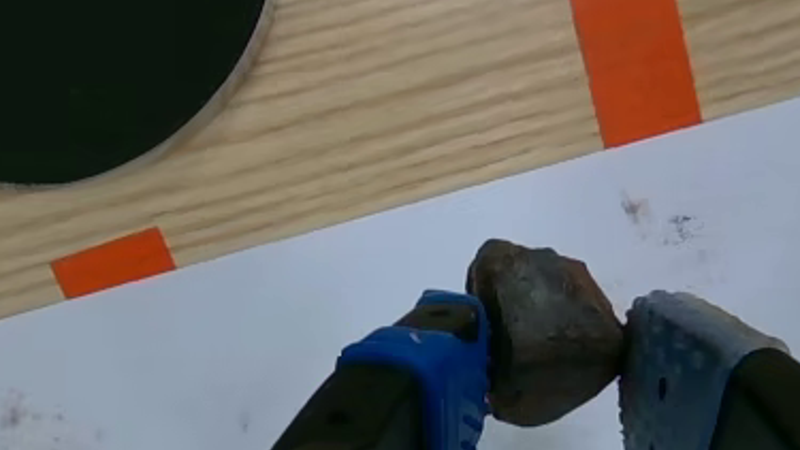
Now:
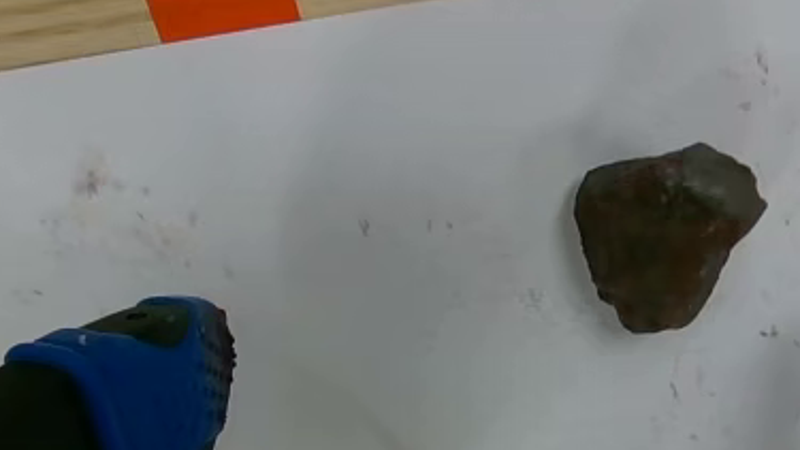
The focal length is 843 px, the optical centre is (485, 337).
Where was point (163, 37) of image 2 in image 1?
[67, 295]
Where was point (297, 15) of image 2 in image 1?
[173, 265]
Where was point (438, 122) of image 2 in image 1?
[295, 332]
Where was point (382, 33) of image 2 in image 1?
[242, 270]
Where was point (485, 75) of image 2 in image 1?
[327, 292]
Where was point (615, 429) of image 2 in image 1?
out of view
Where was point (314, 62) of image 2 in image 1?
[190, 299]
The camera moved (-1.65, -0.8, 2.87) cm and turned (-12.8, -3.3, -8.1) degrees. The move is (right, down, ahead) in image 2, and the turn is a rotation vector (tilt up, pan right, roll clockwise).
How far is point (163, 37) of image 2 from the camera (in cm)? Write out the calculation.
Same point in image 1: (67, 295)
Lens distortion: small
Without the rotation = (67, 295) rotated by (12.8, 3.3, 8.1) degrees = (133, 48)
Shift in x = 133 − 163 = -30 px
Pixels from centre = 133 − 485 = -352 px
Depth = (focal length × move right − pixels from centre × move ahead) ÷ shift = (843 × (-1.65) − (-352) × 2.87) ÷ (-30) = (-1390.95 − (-1010.24)) ÷ (-30) = -380.71 ÷ (-30) = 12.7 cm
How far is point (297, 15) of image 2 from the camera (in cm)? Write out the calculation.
Same point in image 1: (173, 265)
Lens distortion: small
Without the rotation = (173, 265) rotated by (12.8, 3.3, 8.1) degrees = (240, 30)
Shift in x = 240 − 297 = -57 px
Pixels from centre = 240 − 485 = -245 px
Depth = (focal length × move right − pixels from centre × move ahead) ÷ shift = (843 × (-1.65) − (-245) × 2.87) ÷ (-57) = (-1390.95 − (-703.15)) ÷ (-57) = -687.8 ÷ (-57) = 12.1 cm
